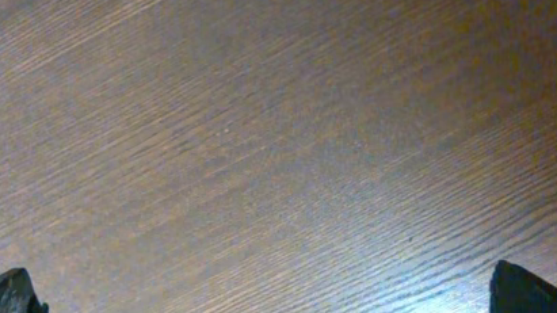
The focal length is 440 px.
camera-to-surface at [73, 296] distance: 30.3 centimeters.
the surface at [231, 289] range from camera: 30.9 centimeters.
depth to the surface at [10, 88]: 30.1 centimeters.
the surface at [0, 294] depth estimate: 7.7 centimeters.
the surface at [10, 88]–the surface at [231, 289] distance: 21.4 centimeters.
